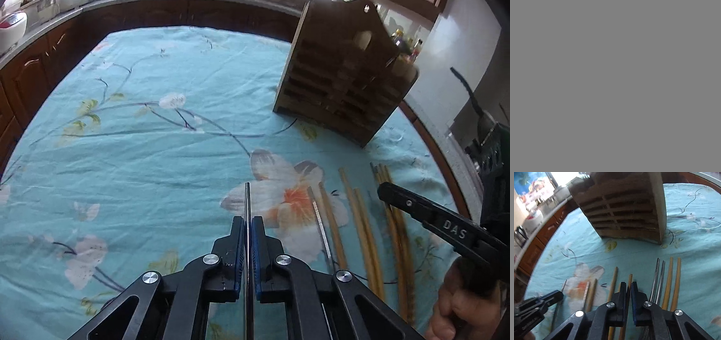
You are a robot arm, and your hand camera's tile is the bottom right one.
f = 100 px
**Estimate how far the wooden rack at (625, 211) lies from the point at (545, 228) in the physical scene. Use metres. Reply in plain English.**
Between the point at (545, 228) and the wooden rack at (625, 211), the distance is 1.148 m.

**Estimate how far the wooden chopstick at (629, 279) lies from the point at (560, 265) in the physical scene. Use metres. Reply in plain English.**
Between the point at (560, 265) and the wooden chopstick at (629, 279), the distance is 0.197 m.

**Estimate how far the point at (693, 239) lies from the point at (696, 215) in the physical scene. Use metres. Reply in plain English.**
Between the point at (696, 215) and the point at (693, 239), the distance is 0.084 m.

**Estimate how far the point at (613, 250) lies from the point at (553, 207) in the physical scene. Use metres. Reply in plain English.**
Between the point at (553, 207) and the point at (613, 250), the distance is 1.774 m.

**Depth comparison between the wooden chopstick at (629, 279) and the point at (545, 228): which is farther? Reply in plain English.**
Measured from the camera, the farther of the wooden chopstick at (629, 279) and the point at (545, 228) is the point at (545, 228).

